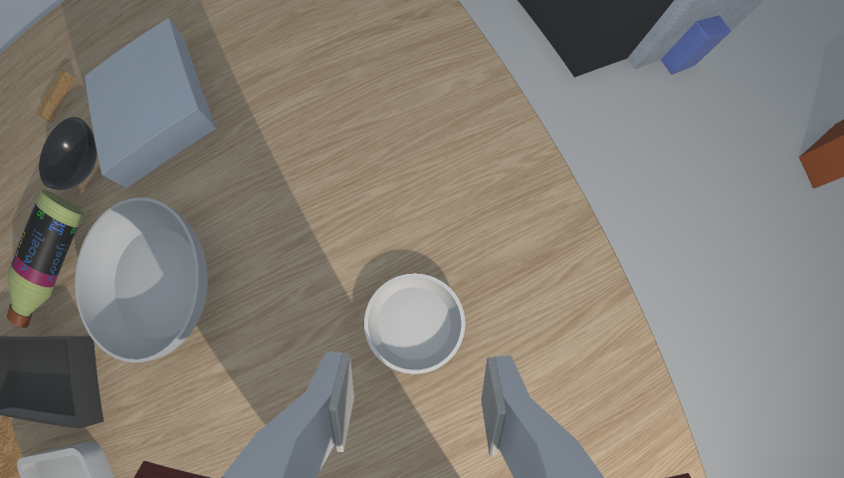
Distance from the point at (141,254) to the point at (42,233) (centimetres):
12
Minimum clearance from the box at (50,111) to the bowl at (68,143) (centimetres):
7
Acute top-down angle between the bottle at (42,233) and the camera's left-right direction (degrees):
64
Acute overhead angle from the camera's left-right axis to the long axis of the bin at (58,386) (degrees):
7
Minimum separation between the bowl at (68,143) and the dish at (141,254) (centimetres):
7
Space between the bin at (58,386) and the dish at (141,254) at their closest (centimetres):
3
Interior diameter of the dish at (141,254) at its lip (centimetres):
14
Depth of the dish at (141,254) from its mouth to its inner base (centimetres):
4
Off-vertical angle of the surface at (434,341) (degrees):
90
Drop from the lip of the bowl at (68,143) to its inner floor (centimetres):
4
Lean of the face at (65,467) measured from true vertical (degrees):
90
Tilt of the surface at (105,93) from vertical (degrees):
90
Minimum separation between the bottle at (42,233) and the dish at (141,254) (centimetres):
5
